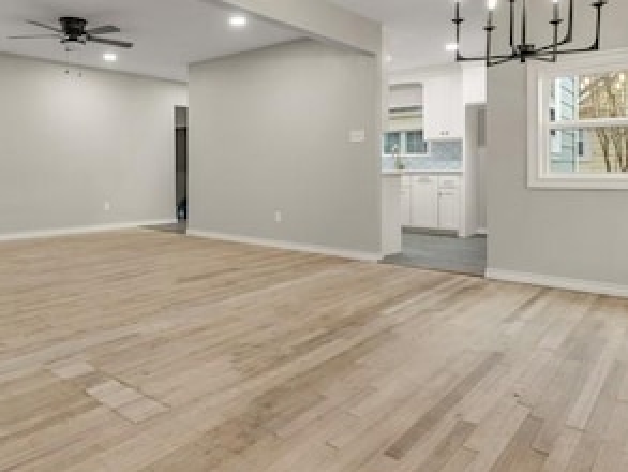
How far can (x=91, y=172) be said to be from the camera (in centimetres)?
723

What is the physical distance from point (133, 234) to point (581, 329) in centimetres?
570

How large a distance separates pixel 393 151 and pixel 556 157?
4542 millimetres

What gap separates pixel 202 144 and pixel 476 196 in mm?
4421

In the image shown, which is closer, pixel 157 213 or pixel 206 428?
pixel 206 428

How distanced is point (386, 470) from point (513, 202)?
3.63 meters

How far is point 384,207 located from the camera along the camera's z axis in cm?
582

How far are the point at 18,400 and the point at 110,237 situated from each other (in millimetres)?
5118

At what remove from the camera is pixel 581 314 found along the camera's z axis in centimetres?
405

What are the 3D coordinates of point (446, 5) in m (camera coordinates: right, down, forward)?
(1.30, -2.43, 4.97)

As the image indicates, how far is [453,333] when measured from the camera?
342 cm

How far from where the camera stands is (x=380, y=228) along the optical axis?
575cm

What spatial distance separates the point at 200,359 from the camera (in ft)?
8.82

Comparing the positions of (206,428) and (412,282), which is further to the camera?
(412,282)

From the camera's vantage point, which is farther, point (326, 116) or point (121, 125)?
point (121, 125)

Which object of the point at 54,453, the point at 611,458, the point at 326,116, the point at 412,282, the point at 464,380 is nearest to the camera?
the point at 54,453

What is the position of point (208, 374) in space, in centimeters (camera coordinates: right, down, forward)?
(-58, 69, 251)

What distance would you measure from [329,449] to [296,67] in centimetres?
509

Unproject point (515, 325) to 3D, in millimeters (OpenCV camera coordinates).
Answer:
(1272, 541, 3685)

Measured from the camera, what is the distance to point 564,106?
476 centimetres

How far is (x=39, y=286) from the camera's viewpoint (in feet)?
13.0

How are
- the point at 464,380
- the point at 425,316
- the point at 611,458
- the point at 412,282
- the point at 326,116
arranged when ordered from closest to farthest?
1. the point at 611,458
2. the point at 464,380
3. the point at 425,316
4. the point at 412,282
5. the point at 326,116

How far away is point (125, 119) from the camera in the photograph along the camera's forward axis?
7.61m
